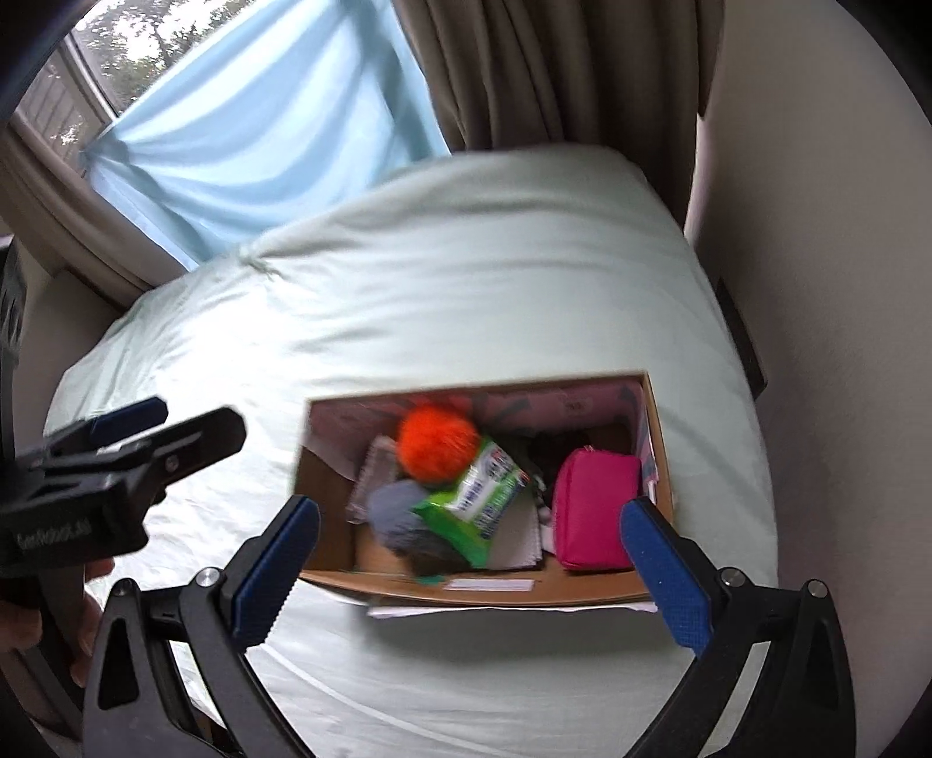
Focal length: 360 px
Moving the pink pouch only sideways to close the gap with the orange fluffy ball, does it go right or left?
Answer:
left
A person stands opposite the camera, facing it. Is 'reach right from the orange fluffy ball' the right advice for getting the pink pouch?
Answer:
no
